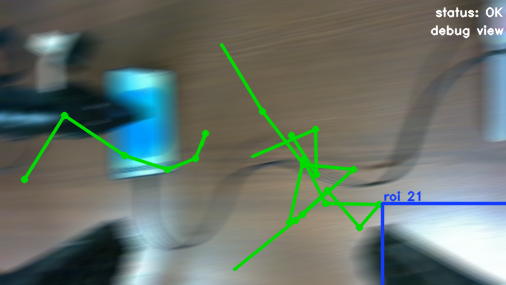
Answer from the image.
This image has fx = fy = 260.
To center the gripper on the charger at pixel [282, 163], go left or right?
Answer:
The charger at pixel [282, 163]? right.
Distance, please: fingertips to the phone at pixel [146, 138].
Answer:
33.1 cm in a straight line.
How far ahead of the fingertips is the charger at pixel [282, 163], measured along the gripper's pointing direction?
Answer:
Roughly 25.2 cm ahead of the tips.
